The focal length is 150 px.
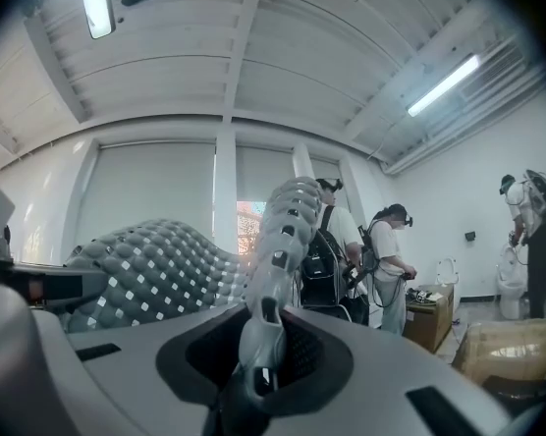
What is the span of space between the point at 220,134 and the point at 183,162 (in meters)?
0.48

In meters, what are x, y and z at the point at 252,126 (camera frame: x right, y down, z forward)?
(-0.218, -1.065, 1.570)

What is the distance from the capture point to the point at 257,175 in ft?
5.16

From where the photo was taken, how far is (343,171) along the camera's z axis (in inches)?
80.01

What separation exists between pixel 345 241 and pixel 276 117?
149.9cm

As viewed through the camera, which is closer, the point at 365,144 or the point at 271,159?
the point at 271,159

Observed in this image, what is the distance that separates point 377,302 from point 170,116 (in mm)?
3143

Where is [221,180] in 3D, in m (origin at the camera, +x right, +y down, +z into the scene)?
(-0.446, -0.335, 1.235)

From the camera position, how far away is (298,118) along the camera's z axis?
1652 mm

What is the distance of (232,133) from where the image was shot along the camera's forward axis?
144.4cm

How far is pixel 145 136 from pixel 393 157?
3794 mm

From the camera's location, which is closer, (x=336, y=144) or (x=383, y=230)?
(x=383, y=230)

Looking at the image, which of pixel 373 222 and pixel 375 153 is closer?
pixel 373 222

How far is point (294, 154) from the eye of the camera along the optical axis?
1.77m

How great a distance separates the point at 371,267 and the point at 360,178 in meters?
1.34

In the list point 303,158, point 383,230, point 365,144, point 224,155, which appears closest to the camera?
point 383,230

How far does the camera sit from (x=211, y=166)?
4.537 ft

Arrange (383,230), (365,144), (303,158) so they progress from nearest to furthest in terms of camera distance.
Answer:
(383,230) → (303,158) → (365,144)

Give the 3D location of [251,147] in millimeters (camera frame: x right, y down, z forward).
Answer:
(-241, -835, 1669)

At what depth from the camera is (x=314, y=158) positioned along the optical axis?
6.546 ft

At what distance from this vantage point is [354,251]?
0.82m

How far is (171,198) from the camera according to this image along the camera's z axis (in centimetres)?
116.8

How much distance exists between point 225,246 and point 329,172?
5.653 feet
